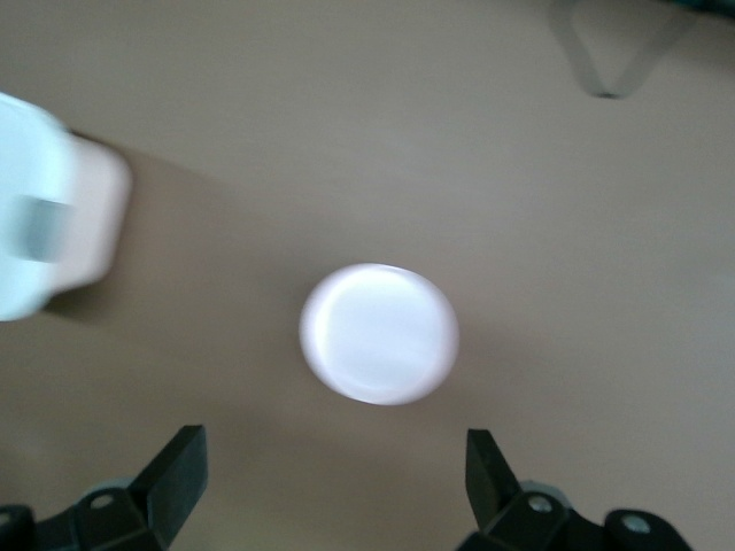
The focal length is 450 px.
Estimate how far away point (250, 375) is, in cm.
62.3
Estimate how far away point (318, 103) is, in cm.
57.2
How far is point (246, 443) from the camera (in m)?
0.635
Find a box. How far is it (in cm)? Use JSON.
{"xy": [46, 219], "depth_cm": 45.8}
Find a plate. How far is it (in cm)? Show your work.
Location: (379, 333)
Endpoints: (300, 335), (458, 335)
Size in the image = 458 - 300 = 158 px
True size ~ 21.3 cm
Distance from the camera = focal length * true size / size in the image = 450 * 21.3 / 158 = 60.7 cm
